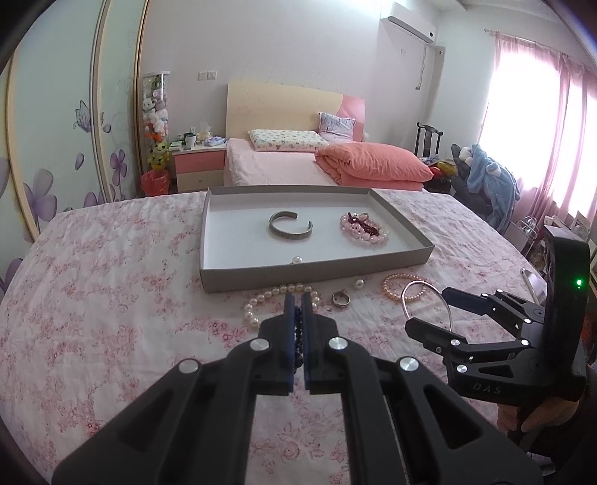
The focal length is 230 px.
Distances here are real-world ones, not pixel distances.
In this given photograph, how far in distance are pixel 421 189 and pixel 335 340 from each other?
168.5 centimetres

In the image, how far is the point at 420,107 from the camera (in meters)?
2.443

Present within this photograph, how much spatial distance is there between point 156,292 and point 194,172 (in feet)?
6.019

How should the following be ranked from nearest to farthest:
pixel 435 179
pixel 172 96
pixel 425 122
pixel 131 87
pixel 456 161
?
pixel 131 87
pixel 172 96
pixel 456 161
pixel 435 179
pixel 425 122

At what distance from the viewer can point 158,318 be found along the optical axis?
0.641 feet

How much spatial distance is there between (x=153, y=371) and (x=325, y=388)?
0.571 feet

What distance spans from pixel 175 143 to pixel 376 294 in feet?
6.771

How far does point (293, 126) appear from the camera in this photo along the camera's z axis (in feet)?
6.848

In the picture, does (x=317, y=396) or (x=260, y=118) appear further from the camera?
(x=260, y=118)

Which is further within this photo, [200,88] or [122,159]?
[200,88]

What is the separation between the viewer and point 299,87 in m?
1.876

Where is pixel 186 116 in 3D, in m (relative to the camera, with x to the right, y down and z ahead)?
(-1.046, -1.185, 1.728)

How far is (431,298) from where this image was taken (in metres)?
0.267

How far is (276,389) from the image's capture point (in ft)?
0.205

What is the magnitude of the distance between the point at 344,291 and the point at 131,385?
25.0 cm

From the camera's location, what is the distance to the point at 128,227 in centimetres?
30.6

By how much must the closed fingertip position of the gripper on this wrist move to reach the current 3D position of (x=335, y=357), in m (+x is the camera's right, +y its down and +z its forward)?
(0.013, 0.004, -0.061)

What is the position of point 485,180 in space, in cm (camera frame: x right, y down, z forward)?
(164.7, -55.5, 144.5)

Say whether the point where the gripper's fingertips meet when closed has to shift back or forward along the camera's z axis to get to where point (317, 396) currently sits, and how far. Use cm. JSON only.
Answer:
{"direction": "forward", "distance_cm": 3.1}

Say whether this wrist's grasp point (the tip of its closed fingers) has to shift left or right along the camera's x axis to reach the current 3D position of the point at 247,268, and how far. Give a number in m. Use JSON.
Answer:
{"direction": "left", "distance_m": 0.050}

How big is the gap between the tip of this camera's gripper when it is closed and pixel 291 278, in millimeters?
123

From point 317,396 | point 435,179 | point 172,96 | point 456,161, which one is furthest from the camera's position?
point 435,179

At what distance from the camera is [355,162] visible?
1.225 metres

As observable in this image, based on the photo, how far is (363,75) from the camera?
199.9cm

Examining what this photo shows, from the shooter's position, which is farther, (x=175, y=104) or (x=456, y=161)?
(x=456, y=161)

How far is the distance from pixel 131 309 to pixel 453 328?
15.06 inches

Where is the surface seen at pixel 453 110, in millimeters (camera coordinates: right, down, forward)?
(2002, -1695, 2054)
